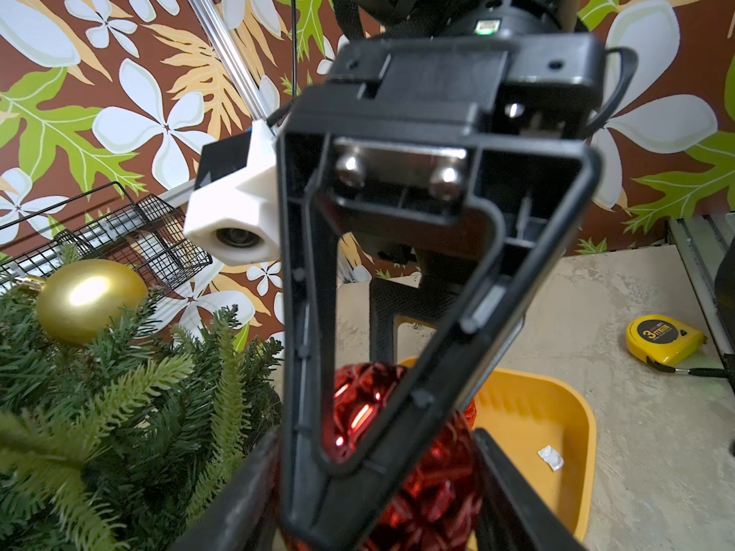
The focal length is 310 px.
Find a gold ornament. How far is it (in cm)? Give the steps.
Position in the image: (83, 295)
Edges: (64, 266), (108, 325)
Span in the image = sqrt((108 - 64)^2 + (325 - 266)^2) = 74 px
True span ≈ 4.7 cm
Depth = focal length * true span / span in the image = 310 * 4.7 / 74 = 19.7 cm
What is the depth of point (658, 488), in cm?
26.6
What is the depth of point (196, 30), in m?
0.668
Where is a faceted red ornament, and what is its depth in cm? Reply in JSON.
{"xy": [451, 488], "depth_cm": 7.7}
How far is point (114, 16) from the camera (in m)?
0.549
